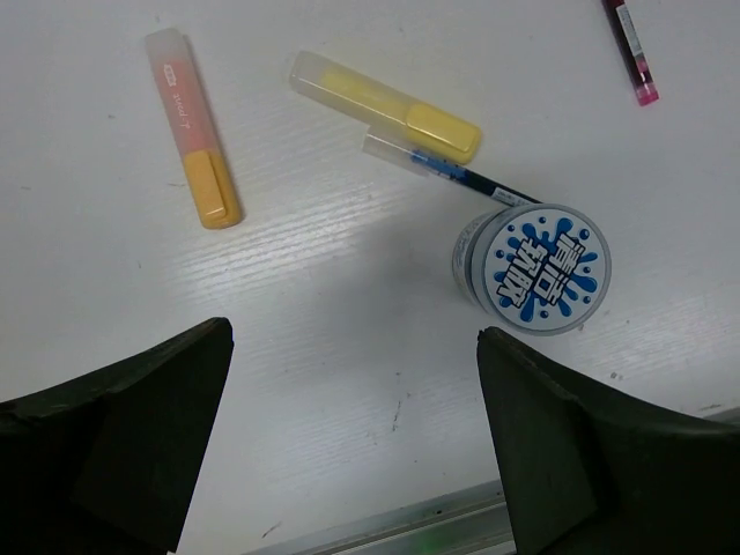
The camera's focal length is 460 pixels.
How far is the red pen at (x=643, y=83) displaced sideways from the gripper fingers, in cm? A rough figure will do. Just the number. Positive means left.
-17

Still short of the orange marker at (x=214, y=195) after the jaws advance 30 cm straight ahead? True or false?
False.

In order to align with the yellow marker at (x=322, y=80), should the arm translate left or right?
left

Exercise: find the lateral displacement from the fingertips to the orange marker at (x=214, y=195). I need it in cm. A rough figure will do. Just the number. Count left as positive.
+9

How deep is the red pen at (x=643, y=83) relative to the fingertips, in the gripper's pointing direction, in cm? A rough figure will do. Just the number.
18

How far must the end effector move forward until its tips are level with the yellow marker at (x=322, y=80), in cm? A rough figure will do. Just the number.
18

